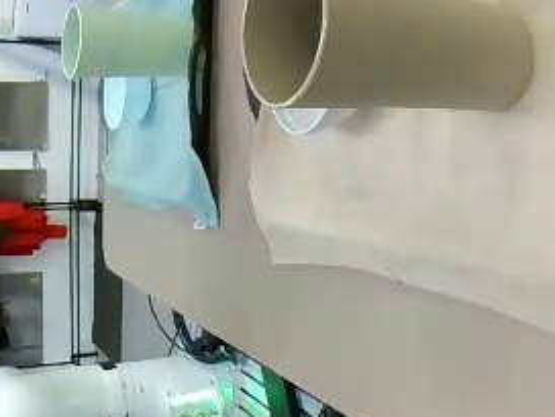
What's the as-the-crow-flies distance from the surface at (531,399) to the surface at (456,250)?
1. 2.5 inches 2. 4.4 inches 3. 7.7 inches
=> 2.
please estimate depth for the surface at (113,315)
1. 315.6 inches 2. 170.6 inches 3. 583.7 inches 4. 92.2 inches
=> 2.
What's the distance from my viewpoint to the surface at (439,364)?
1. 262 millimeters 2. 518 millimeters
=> 2.
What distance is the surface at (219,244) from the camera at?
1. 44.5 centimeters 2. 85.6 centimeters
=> 2.
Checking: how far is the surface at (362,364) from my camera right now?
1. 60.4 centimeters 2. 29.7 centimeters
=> 1.
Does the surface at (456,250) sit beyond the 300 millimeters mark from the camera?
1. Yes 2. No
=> 1.
